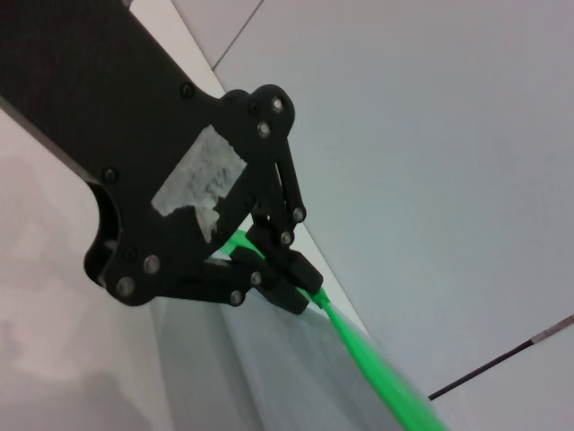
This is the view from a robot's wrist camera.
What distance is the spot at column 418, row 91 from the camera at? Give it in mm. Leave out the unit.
443
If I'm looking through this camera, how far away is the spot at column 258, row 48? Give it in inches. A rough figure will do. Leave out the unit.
22
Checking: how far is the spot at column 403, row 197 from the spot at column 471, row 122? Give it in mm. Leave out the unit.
80
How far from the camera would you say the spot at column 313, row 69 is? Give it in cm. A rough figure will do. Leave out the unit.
51
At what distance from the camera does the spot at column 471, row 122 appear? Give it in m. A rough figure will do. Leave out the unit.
0.41
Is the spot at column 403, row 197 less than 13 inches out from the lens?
no
